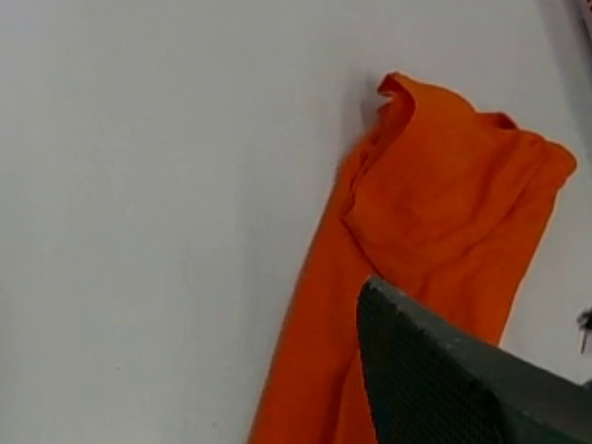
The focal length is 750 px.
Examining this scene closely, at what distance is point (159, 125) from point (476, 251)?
0.842 feet

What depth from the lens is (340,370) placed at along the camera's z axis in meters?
0.499

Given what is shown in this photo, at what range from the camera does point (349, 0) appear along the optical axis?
626 mm

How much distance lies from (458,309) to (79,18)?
0.340 m

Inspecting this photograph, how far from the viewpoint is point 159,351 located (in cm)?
44.7

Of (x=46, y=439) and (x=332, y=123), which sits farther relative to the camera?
(x=332, y=123)

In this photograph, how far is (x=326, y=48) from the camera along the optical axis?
0.597m

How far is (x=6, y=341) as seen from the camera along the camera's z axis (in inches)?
15.77

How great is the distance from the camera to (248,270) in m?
0.496

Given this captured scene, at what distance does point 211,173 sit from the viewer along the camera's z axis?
505 millimetres

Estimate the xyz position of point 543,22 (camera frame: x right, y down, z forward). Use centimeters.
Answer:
(23.2, -19.1, 75.1)

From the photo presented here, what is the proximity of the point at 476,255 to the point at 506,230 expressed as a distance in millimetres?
38

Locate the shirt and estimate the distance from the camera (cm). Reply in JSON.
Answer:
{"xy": [326, 402], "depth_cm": 48.8}

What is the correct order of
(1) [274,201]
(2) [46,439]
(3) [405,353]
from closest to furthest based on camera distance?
(3) [405,353], (2) [46,439], (1) [274,201]

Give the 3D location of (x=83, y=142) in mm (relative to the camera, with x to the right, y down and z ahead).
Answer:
(-135, -51, 462)

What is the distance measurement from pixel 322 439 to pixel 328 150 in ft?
0.681

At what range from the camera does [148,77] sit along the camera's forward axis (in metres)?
0.503

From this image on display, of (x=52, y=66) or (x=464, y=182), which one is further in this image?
(x=464, y=182)
